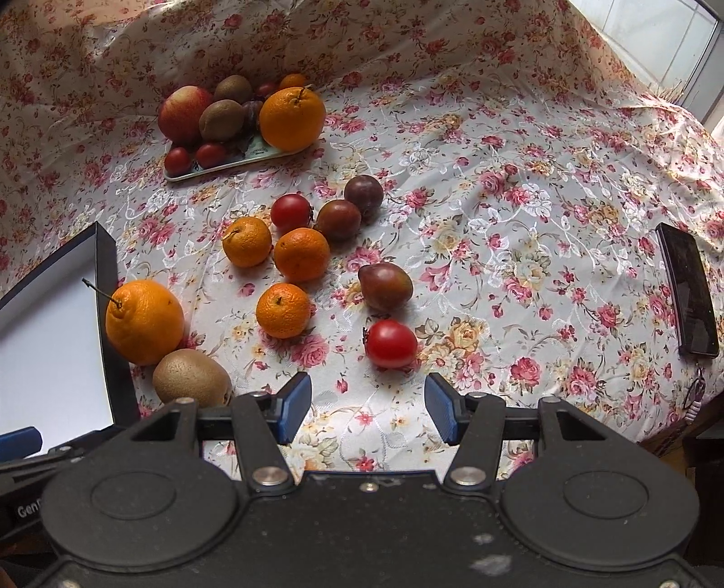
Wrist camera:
camera-to-pixel (216, 318) distance - 25.3 cm.
farther from viewpoint pixel (217, 199) vs pixel (259, 414) - Pixel (217, 199).
pixel (281, 186) to pixel (259, 414) straight line - 27.4 cm.
